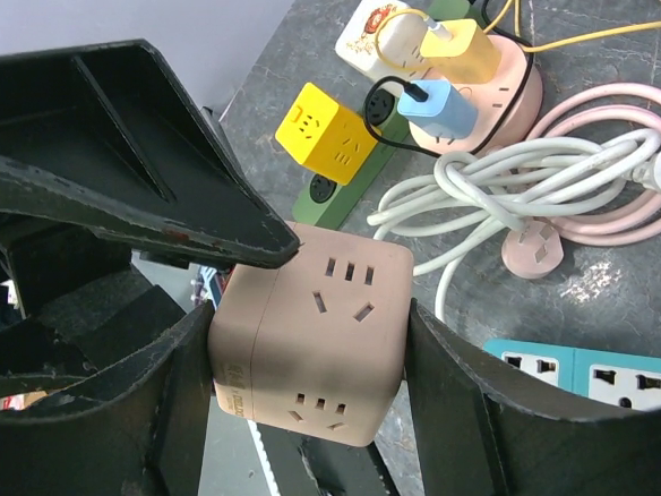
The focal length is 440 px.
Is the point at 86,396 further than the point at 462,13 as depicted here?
No

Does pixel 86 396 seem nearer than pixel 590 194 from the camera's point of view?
Yes

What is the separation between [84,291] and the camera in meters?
0.194

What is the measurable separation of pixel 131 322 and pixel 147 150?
95 mm

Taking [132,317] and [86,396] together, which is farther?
[132,317]

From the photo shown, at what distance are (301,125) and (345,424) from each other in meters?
0.295

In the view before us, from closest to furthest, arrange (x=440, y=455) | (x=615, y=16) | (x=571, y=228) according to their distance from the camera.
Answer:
1. (x=440, y=455)
2. (x=571, y=228)
3. (x=615, y=16)

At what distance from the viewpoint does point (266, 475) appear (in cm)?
43.6

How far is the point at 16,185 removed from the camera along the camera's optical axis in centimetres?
9.8

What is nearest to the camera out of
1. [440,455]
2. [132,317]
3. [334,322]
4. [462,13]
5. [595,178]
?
[440,455]

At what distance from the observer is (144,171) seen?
119mm

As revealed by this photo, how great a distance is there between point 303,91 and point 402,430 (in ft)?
0.976

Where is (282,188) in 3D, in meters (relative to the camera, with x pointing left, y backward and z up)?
(0.059, -0.537, 0.072)

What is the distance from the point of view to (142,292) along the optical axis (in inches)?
7.98

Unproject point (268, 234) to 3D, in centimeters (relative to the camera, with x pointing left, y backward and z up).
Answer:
(1.7, -12.5, 0.4)

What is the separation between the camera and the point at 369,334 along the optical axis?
129 mm

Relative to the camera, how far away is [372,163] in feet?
1.371

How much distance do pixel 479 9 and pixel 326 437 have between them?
0.391m

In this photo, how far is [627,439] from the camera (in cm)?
4.6

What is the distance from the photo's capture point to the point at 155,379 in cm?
8.6

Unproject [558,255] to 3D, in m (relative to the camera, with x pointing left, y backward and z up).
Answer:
(-0.147, -0.287, -0.005)

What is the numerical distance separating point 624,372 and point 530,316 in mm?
74
